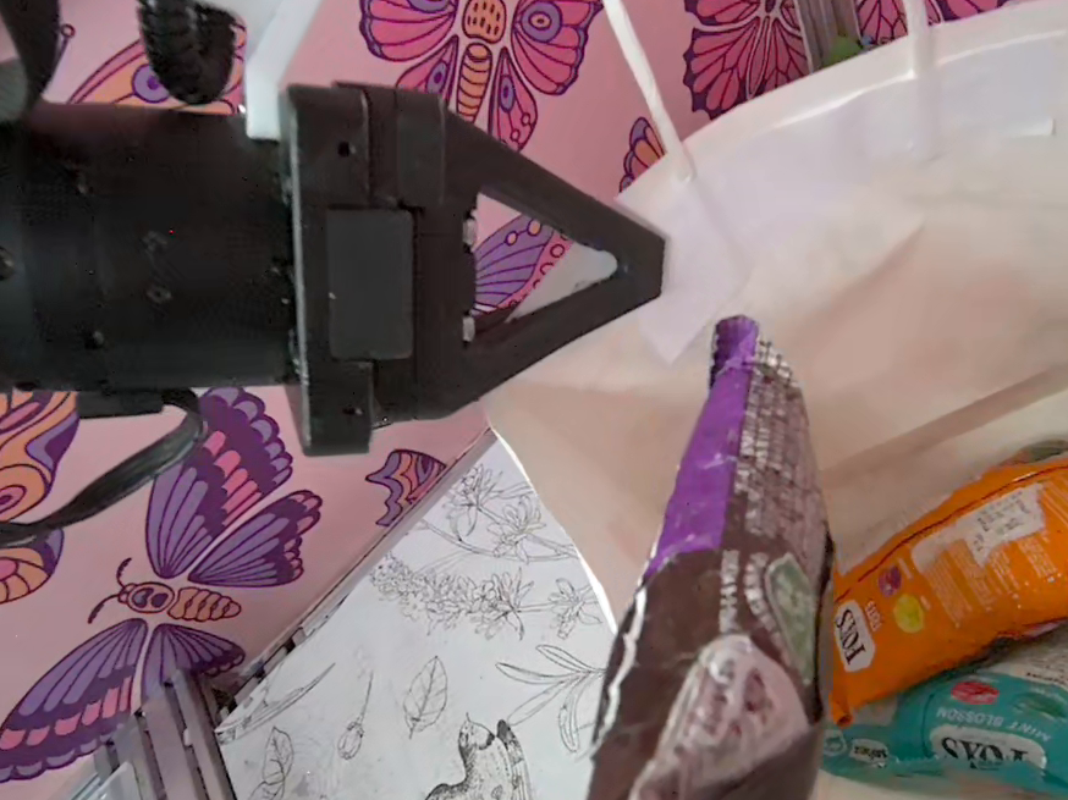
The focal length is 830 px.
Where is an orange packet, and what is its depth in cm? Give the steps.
Pixel: (1062, 528)
Edge pixels: (956, 491), (1027, 636)
Size in the image = sqrt((1027 - 956)^2 + (636 - 491)^2) = 161 px
Physical size ≈ 6.3 cm
Distance = focal length * physical size / size in the image = 830 * 6.3 / 161 = 32.5 cm
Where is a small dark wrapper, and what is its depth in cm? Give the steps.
Pixel: (711, 711)
Edge pixels: (606, 676), (818, 707)
Size in the image = sqrt((818 - 606)^2 + (707 - 676)^2) = 214 px
Physical size ≈ 2.4 cm
Distance = focal length * physical size / size in the image = 830 * 2.4 / 214 = 9.3 cm
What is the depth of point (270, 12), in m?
0.171
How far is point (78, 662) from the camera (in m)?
0.596
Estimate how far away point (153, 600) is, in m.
0.605
